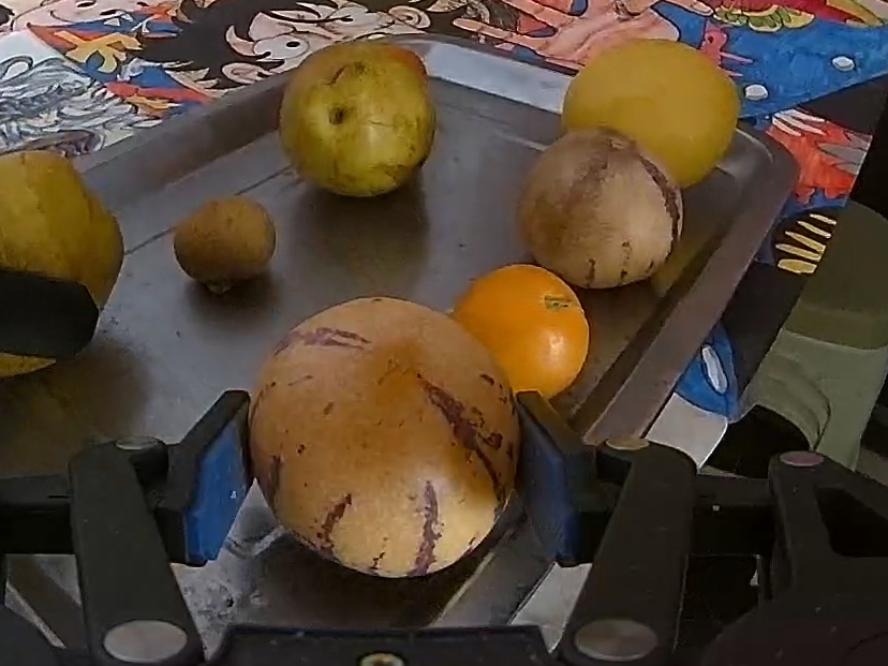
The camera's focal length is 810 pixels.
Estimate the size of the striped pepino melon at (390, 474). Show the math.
Actual size ~ 4.6 cm
Endpoints: (366, 298), (404, 577)
Size in pixels = sqrt((404 - 366)**2 + (577 - 298)**2) = 282 px
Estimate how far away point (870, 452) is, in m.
0.91
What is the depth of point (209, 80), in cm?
36.1
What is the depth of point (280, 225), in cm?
26.0
